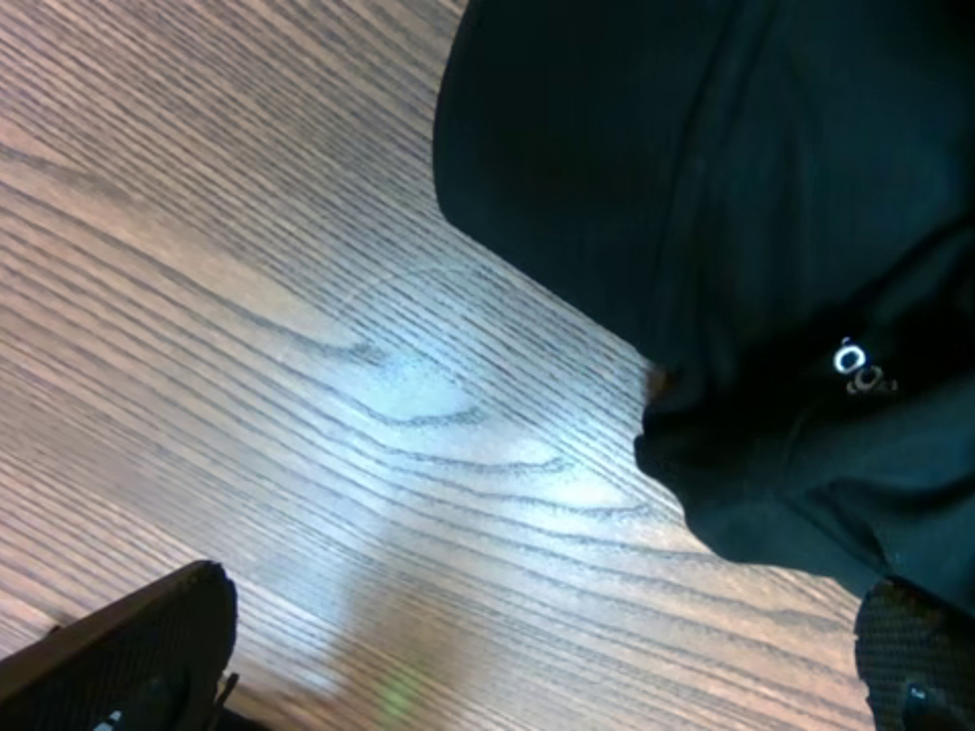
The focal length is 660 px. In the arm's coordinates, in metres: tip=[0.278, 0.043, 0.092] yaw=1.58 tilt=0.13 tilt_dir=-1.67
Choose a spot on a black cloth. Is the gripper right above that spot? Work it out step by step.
Black cloth: pixel (854, 193)
Spot straight below the gripper: (594, 333)
Gap right in the image ≈ 0.059 m
Gap up in the image ≈ 0.043 m
Image right, in the arm's axes = (cos(yaw), sin(yaw)) = (cos(1.58), sin(1.58)) = (-0.009, 1.000)
Image up, in the arm's axes = (-sin(yaw), cos(yaw)) = (-1.000, -0.009)
Move = gap right × image right + gap up × image up = 0.059 × (-0.009, 1.000) + 0.043 × (-1.000, -0.009) = (-0.044, 0.059) m
Goal = tip + move = (0.278, 0.043) + (-0.044, 0.059) = (0.234, 0.102) m
Distance to move = √((-0.044)² + 0.059²) = 0.074 m
Lined up (within 0.02 m)? 0.074 ≥ 0.02, so no
